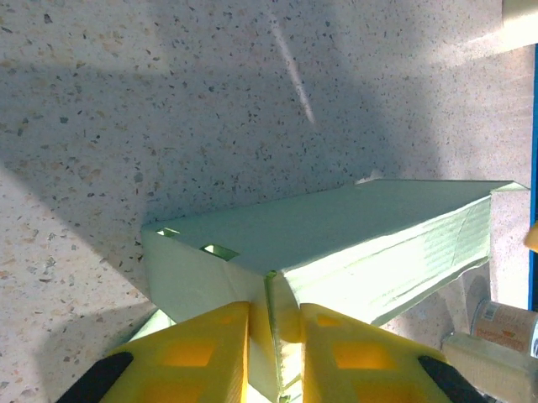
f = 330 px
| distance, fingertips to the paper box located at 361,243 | 4 centimetres |
